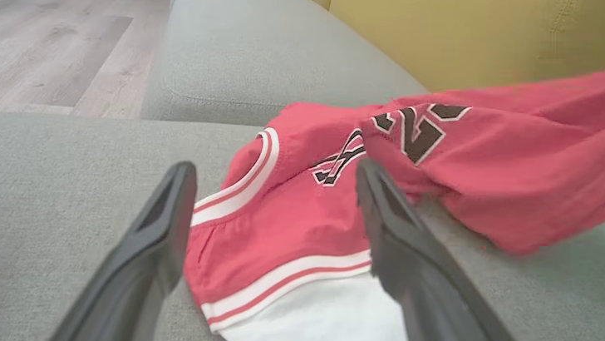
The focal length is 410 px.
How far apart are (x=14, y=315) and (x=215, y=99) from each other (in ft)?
1.488

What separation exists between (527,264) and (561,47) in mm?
473

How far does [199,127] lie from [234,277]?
0.243 meters

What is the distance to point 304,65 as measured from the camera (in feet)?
2.456

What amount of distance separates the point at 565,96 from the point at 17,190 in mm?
442

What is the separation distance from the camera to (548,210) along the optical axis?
31.6cm

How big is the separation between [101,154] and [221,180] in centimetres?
11.8

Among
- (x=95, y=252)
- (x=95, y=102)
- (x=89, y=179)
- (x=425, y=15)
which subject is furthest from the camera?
(x=95, y=102)

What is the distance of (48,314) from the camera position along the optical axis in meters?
0.223

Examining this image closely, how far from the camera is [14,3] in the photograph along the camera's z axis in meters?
2.010

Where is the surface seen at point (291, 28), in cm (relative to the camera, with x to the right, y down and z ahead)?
(-2.7, -35.0, 98.0)

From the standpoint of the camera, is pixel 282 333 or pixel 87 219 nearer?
pixel 282 333

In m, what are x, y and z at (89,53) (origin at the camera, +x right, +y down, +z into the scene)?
(-0.883, -0.482, 1.586)

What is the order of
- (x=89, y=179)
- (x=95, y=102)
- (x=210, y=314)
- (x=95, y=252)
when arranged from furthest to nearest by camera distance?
(x=95, y=102) > (x=89, y=179) > (x=95, y=252) > (x=210, y=314)

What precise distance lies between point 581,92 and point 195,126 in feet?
1.197

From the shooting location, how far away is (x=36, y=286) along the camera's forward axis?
235 millimetres

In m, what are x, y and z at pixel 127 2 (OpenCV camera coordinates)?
(-1.128, -1.087, 2.466)

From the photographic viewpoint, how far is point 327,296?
270mm

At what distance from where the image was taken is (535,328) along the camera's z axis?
0.935 feet

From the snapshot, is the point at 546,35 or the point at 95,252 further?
the point at 546,35

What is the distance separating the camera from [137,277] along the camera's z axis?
0.235 feet

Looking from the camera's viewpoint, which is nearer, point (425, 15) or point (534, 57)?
point (534, 57)

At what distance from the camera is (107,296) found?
6.7 centimetres
